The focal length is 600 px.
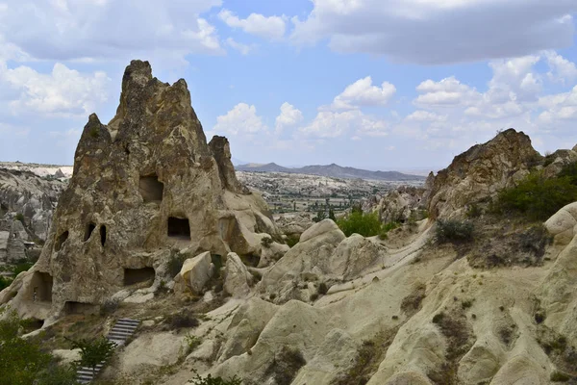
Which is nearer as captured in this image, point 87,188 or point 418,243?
point 418,243

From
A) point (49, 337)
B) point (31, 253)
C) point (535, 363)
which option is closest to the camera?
point (535, 363)

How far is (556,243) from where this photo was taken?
1506 centimetres

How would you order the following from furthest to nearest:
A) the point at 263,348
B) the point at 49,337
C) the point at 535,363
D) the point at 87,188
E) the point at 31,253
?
the point at 31,253, the point at 87,188, the point at 49,337, the point at 263,348, the point at 535,363

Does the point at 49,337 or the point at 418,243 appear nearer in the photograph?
the point at 418,243

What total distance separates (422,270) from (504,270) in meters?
2.80

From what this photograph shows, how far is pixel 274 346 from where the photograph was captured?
15672mm

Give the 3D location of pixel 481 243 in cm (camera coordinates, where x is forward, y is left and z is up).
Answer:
(1712, -546, -143)

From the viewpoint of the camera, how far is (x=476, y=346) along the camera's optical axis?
12.2 meters

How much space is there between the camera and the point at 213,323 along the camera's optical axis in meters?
20.5

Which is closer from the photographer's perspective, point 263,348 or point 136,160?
point 263,348

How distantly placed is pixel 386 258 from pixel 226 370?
23.6 feet

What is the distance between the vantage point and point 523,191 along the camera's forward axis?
18.5m

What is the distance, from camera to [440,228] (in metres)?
18.1

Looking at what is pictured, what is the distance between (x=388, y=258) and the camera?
20266 millimetres

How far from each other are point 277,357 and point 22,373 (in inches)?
245

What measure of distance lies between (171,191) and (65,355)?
957cm

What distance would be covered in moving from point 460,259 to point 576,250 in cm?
382

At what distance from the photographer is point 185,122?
95.1 feet

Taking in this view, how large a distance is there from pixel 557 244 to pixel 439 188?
1001 cm

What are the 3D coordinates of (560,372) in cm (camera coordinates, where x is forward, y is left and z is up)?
(1136, -511, -339)

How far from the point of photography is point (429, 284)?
15.9 meters

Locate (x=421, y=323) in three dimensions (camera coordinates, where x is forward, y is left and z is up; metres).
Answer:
(13.72, -3.02, -2.98)
